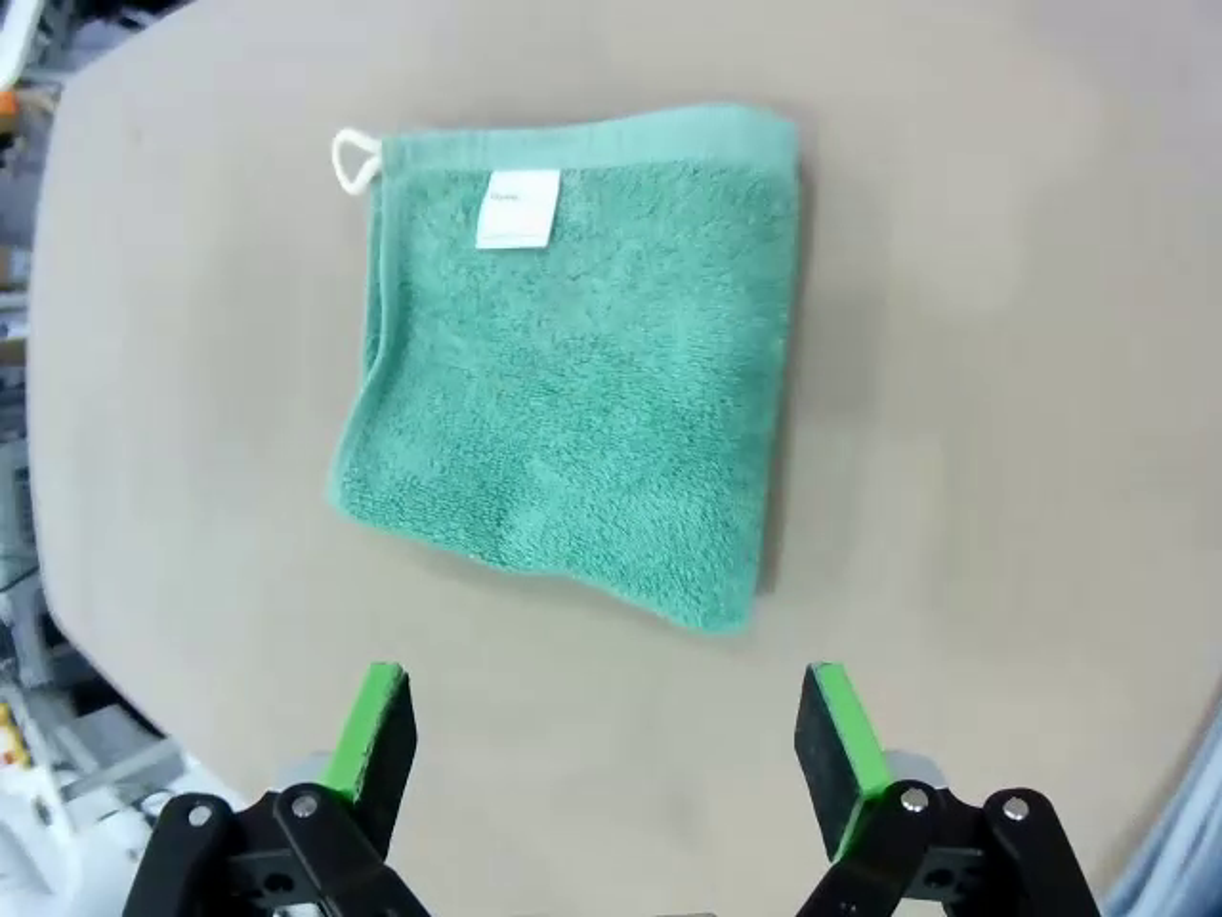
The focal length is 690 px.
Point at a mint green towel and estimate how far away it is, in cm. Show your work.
Location: (571, 363)
Endpoints: (539, 574), (600, 124)
Apparent size = sqrt((600 - 539)^2 + (574 - 124)^2) = 454 px
Real size ≈ 16.7 cm
Distance = focal length * real size / apparent size = 690 * 16.7 / 454 = 25.4 cm
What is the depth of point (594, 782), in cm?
28.9
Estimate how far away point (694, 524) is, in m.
0.23
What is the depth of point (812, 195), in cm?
21.6
